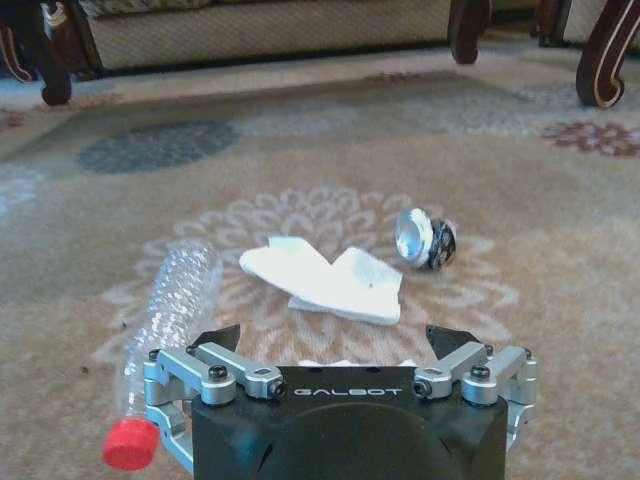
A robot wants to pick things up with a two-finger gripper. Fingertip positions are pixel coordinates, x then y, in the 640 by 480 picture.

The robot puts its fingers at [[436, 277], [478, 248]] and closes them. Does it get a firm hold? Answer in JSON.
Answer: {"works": false, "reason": "slips"}

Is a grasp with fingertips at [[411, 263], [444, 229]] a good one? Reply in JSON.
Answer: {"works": true}

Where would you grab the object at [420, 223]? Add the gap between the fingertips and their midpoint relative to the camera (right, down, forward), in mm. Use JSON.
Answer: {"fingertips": [[391, 227], [462, 253]], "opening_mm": 89, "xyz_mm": [124, -4, 441]}

